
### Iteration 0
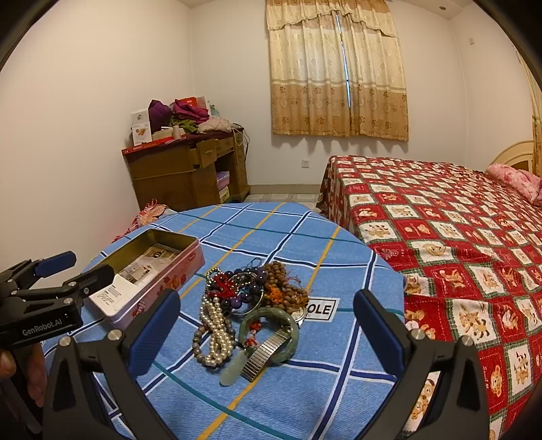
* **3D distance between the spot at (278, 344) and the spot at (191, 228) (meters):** 0.345
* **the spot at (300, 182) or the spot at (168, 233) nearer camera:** spot at (168, 233)

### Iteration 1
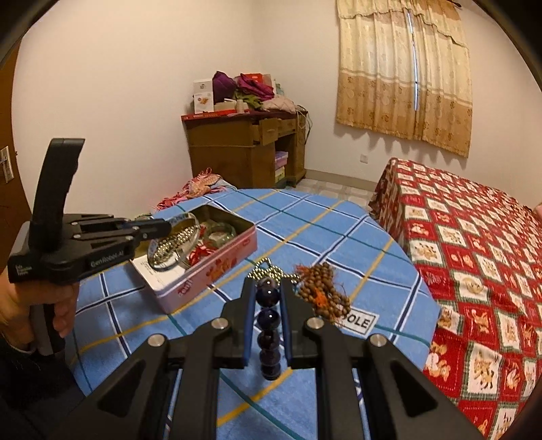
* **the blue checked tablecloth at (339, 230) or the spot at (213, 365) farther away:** blue checked tablecloth at (339, 230)
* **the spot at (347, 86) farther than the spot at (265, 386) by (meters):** 1.388

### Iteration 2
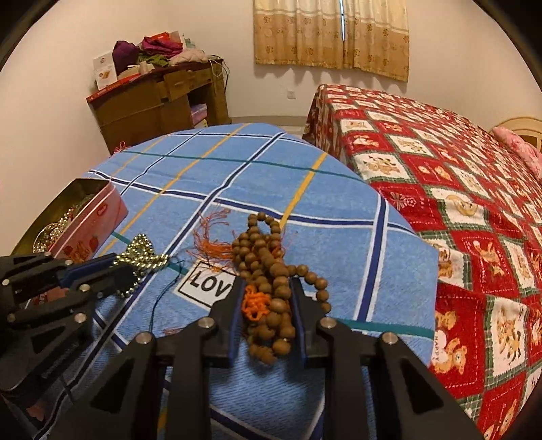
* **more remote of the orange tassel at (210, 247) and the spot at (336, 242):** orange tassel at (210, 247)
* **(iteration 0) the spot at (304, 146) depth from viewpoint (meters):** 2.077
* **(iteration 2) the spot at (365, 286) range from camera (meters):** 0.111

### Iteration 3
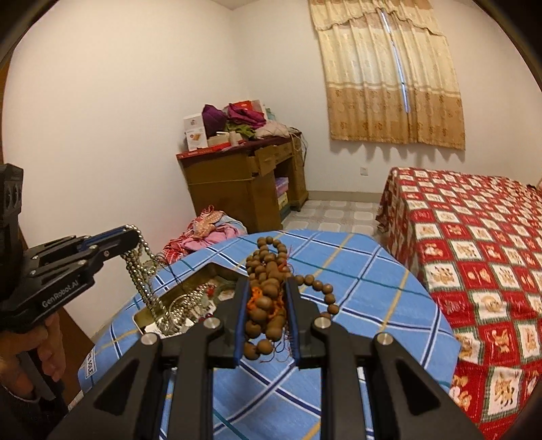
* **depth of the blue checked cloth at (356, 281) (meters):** 0.333
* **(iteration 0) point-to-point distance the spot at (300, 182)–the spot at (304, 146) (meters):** 0.419
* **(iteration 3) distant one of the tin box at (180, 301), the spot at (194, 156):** spot at (194, 156)
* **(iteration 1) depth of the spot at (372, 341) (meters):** 0.059
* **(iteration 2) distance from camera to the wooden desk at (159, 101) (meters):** 0.860
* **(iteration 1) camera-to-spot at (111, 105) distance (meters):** 0.762
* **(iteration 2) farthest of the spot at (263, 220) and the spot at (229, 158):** spot at (229, 158)
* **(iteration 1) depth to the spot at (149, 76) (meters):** 0.894
